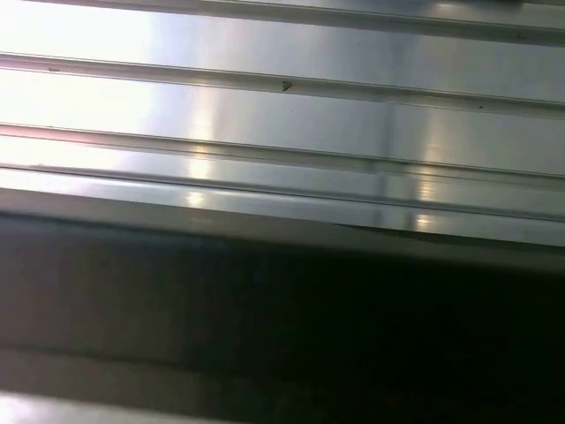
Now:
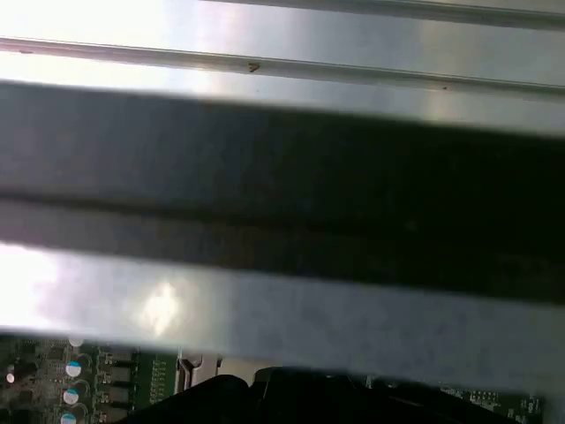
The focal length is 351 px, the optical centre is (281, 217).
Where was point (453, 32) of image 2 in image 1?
[491, 51]
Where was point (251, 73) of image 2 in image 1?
[284, 92]
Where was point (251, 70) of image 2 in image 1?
[284, 88]
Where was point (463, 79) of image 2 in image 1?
[501, 99]
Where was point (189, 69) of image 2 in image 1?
[221, 88]
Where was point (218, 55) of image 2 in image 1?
[251, 73]
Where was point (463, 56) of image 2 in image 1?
[502, 75]
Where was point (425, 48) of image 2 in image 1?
[462, 67]
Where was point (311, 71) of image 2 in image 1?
[346, 90]
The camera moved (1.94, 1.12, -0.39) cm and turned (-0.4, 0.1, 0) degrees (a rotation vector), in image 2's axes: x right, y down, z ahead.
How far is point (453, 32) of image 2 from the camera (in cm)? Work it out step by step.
Match in image 1: (491, 51)
Lens distortion: small
Corrected for the turn = (491, 51) rotated by (0.4, -0.1, 0) degrees = (491, 48)
Parallax in x = 491 - 453 = 38 px
Pixels from centre = 491 - 281 = 210 px
Depth = (focal length · move right - pixels from centre · move ahead) / parallax = (351 · 1.94 - 210 · (-0.39)) / 38 = (680.94 - (-81.9)) / 38 = 762.84 / 38 = 20.1 cm
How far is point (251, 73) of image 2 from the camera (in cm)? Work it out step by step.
Match in image 1: (284, 92)
Lens distortion: small
Corrected for the turn = (284, 92) rotated by (0.4, -0.1, 0) degrees = (283, 89)
Parallax in x = 283 - 251 = 32 px
Pixels from centre = 283 - 281 = 2 px
Depth = (focal length · move right - pixels from centre · move ahead) / parallax = (351 · 1.94 - 2 · (-0.39)) / 32 = (680.94 - (-0.78)) / 32 = 681.72 / 32 = 21.3 cm
